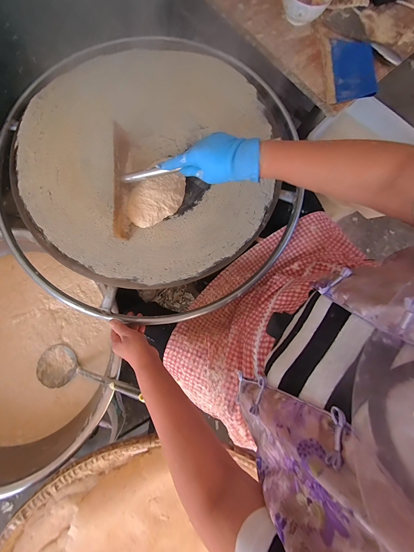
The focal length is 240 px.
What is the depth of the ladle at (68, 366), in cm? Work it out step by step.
Endpoints: (36, 374), (139, 391)
Real size ≈ 26.7 cm
Size in pixels = √((139 - 36)² + (391 - 374)²) = 104 px
Depth = focal length × real size / size in pixels = 240 × 26.7 / 104 = 61.6 cm
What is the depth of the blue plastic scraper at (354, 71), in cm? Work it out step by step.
Endpoints: (342, 39), (342, 103)
Real size ≈ 16.2 cm
Size in pixels = 103 - 39 = 64 px
Depth = focal length × real size / size in pixels = 240 × 16.2 / 64 = 60.8 cm
